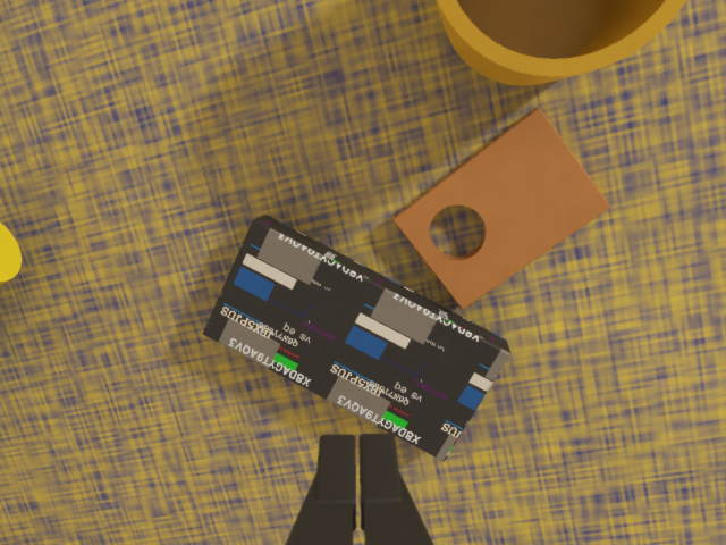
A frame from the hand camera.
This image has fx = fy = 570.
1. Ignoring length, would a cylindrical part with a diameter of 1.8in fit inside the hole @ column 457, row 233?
No.
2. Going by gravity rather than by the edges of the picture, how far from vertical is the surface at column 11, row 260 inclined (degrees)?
0
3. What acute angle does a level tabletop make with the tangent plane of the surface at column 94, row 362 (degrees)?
0
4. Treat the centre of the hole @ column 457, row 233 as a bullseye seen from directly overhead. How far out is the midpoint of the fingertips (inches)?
1.6
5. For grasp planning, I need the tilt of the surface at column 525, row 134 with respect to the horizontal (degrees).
0
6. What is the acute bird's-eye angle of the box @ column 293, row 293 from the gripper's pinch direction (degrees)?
27
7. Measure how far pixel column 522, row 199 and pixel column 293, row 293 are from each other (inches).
3.8
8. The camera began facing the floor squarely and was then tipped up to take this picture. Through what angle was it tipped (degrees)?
15
